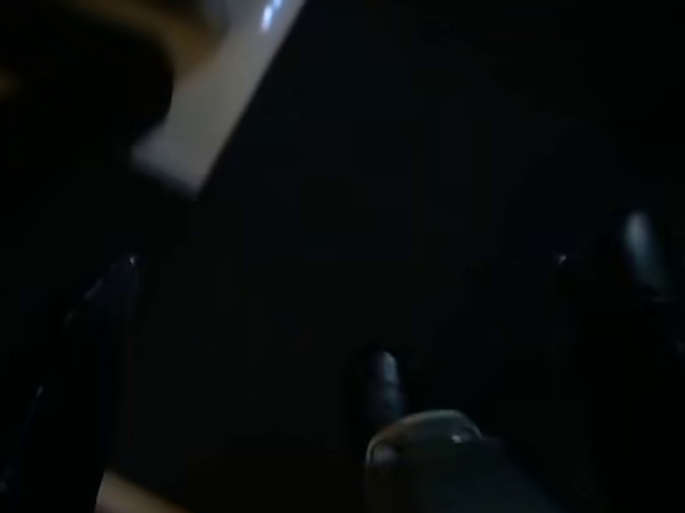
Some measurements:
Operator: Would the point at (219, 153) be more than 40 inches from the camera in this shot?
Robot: No
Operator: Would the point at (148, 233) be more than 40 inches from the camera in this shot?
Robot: No
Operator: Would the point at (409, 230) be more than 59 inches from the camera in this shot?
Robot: No
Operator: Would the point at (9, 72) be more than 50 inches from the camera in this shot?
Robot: No
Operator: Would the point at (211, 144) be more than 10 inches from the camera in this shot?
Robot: Yes
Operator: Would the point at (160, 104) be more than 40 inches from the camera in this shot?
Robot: No
